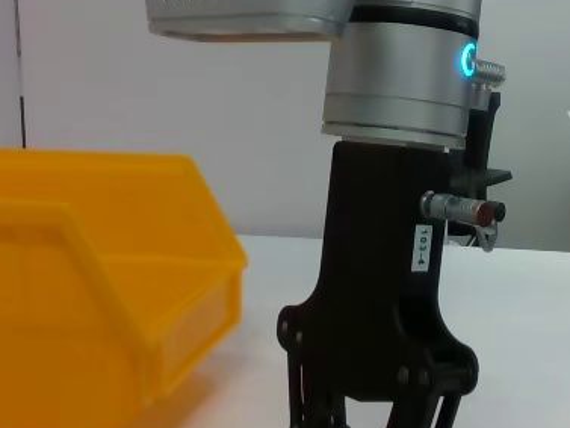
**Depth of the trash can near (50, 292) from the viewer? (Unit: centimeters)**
Approx. 42.2 cm.

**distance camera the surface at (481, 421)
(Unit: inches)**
Approx. 18.3 in.

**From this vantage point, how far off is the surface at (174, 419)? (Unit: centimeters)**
Approx. 47.6 cm.

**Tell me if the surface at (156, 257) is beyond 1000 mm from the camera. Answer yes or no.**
No.

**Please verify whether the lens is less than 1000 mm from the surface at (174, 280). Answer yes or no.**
Yes.

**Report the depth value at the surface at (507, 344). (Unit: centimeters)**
Approx. 56.5 cm.

